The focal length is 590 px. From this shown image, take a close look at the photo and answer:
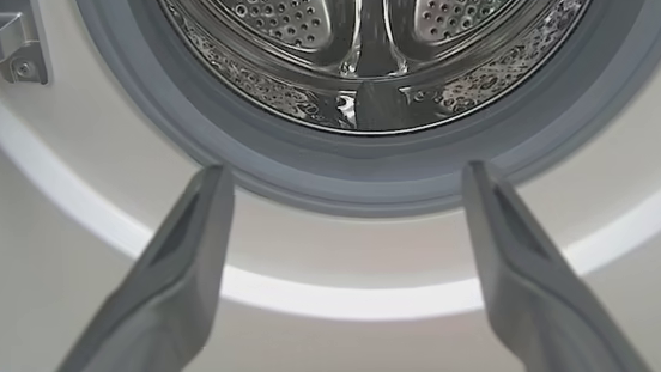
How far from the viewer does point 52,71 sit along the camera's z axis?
310 millimetres

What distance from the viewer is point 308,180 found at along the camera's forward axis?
355 millimetres

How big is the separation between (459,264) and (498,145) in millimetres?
98

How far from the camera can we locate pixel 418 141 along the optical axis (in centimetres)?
34.6

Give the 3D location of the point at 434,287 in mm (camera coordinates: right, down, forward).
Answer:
(68, 66, 392)

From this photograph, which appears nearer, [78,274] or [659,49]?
[659,49]

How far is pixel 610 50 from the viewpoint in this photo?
29.8 centimetres

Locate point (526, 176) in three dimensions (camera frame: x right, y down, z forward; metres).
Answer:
(0.117, -0.006, 0.348)

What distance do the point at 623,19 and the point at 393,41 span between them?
354 mm

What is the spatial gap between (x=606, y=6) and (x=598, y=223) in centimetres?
13.4

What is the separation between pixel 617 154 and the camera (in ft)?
1.102

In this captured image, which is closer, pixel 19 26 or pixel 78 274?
pixel 19 26

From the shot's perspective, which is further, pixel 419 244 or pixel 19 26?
pixel 419 244

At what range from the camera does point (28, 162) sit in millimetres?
328

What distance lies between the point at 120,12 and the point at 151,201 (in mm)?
119

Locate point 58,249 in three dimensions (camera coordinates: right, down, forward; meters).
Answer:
(-0.171, 0.039, 0.372)

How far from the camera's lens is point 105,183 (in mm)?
348

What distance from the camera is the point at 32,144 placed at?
1.062 ft

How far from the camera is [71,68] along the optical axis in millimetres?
310

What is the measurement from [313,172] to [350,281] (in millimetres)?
85

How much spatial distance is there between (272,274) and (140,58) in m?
0.165
